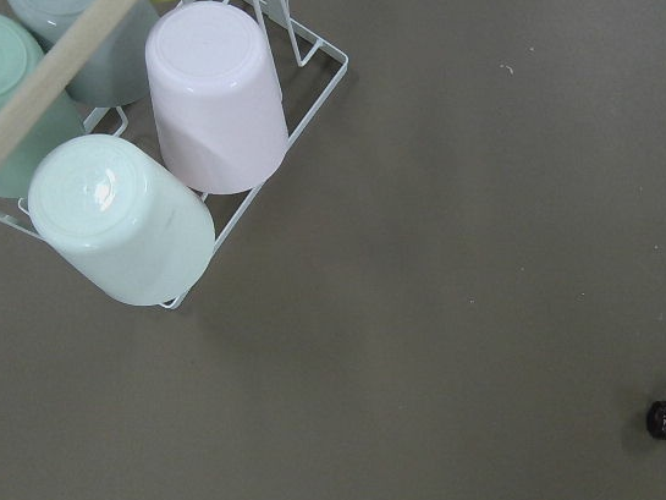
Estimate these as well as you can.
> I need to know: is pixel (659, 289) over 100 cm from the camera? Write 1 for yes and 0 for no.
0
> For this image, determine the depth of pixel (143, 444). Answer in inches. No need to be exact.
15 in
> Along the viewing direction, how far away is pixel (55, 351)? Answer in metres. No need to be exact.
0.39 m
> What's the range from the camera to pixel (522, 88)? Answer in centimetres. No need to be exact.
44 cm
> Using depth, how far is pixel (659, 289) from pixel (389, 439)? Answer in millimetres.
230 mm
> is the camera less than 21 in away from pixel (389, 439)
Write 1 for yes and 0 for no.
1
